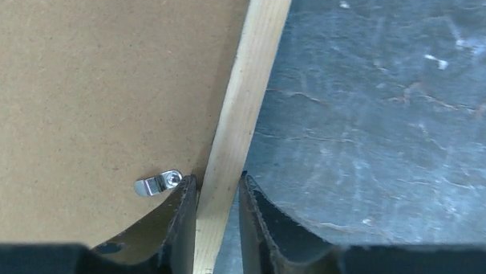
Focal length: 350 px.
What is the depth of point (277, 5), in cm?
13.0
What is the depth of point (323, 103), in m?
0.148
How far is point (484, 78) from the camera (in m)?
0.140
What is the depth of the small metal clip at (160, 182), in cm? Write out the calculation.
Real span ≈ 2.2 cm
Opposite edges: (136, 190), (181, 176)
Apparent span = √((181 − 136)² + (190 − 176)²) = 47 px
Distance from the camera = focal length × real span ÷ apparent span = 350 × 2.2 ÷ 47 = 16.4 cm
